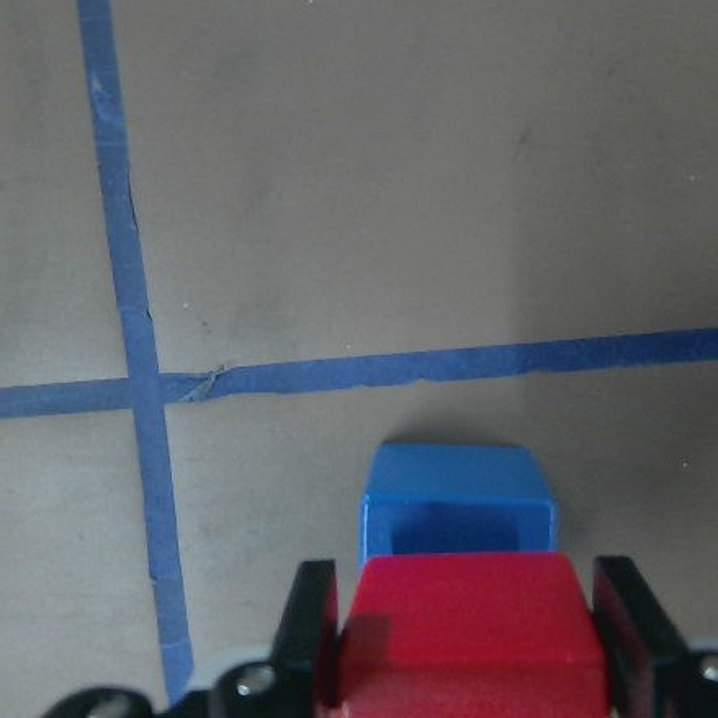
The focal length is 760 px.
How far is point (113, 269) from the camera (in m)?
0.24
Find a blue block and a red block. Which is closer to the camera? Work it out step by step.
Blue block: at (458, 502), depth ~ 19.0 cm
Red block: at (468, 632), depth ~ 14.4 cm
Depths: 14.4 < 19.0
Answer: red block
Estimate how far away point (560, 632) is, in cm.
14.2
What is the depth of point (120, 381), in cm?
24.0
